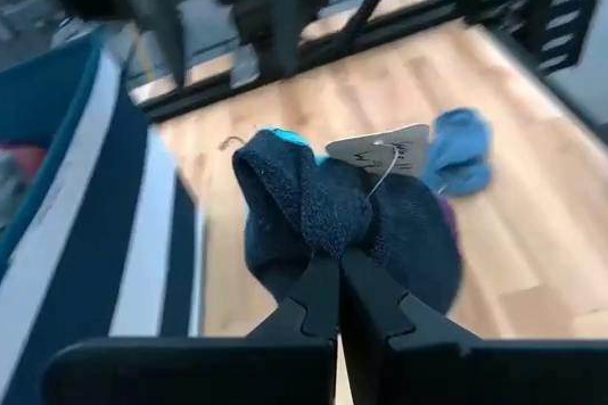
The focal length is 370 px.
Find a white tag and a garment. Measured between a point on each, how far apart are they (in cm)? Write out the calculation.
White tag: at (355, 149), depth ≈ 13.6 cm
Garment: at (315, 215), depth ≈ 11.1 cm
Difference across the image ≈ 2.8 cm
Depth difference = 13.6 − 11.1 = 2.5 cm
Straight-line distance = √(difference across the image² + depth difference²) = √(2.8² + 2.5²) = 3.8 cm
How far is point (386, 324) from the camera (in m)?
0.063
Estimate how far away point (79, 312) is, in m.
0.235
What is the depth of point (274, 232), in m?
0.121
